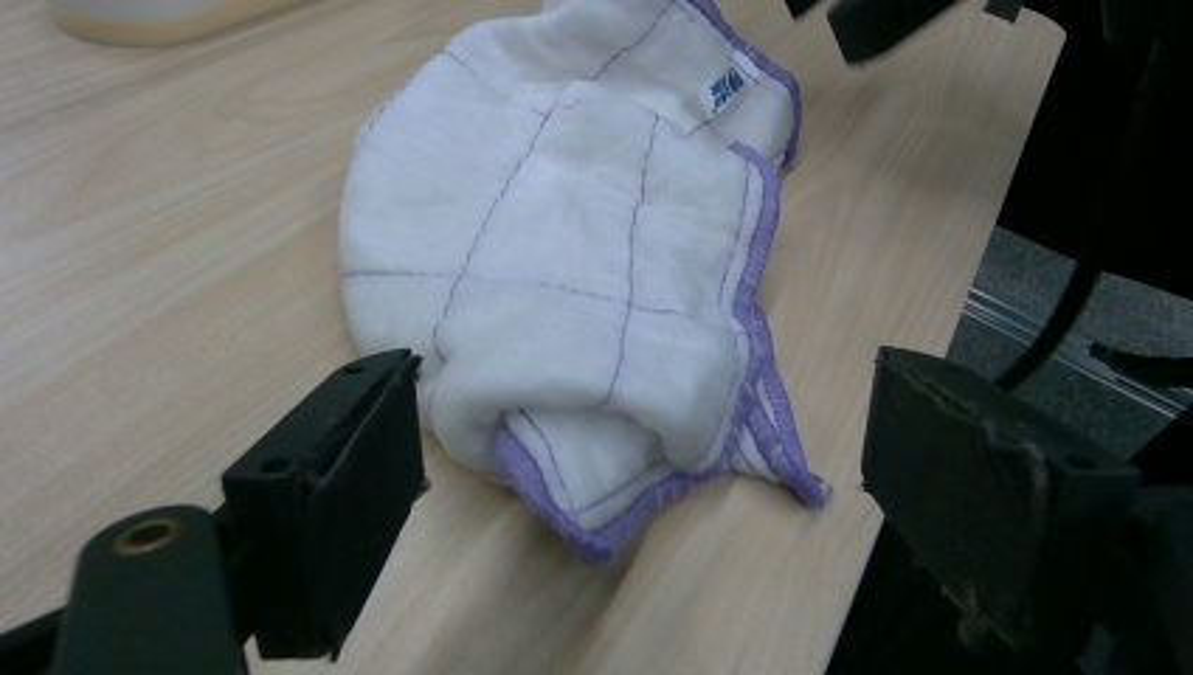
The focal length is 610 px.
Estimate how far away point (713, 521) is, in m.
0.153
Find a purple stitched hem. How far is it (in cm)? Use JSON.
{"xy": [727, 32], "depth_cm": 23.7}
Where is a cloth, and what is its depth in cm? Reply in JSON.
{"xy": [561, 212], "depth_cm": 17.6}
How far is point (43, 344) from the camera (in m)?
0.154
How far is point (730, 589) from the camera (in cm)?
14.3
